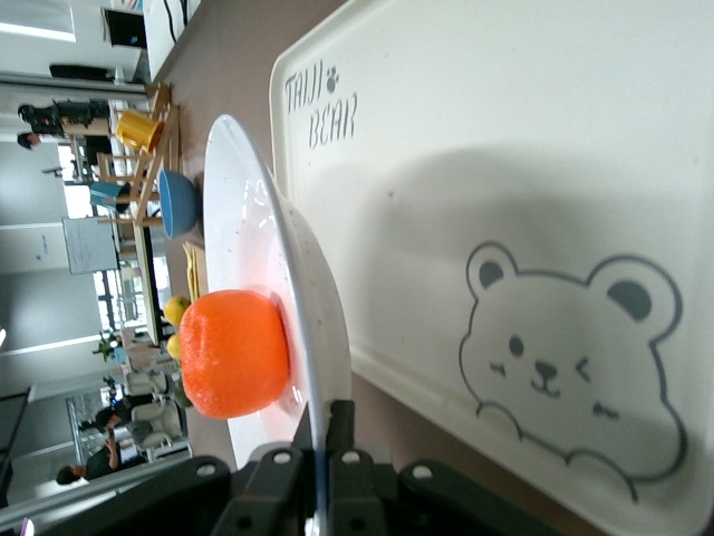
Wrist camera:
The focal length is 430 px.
Grasp planning: width of the orange at (232, 351)? I need it in millimeters. Number only.
55
Which is farther from the spot the photo was taken from, the plate at (248, 222) or the orange at (232, 351)?
plate
So how far is the orange at (232, 351) from the tray at (537, 200)? I need it in millimeters. Number only.
163
What distance is the tray at (537, 200) from the camera at? I need it in millimeters. Number only.
197
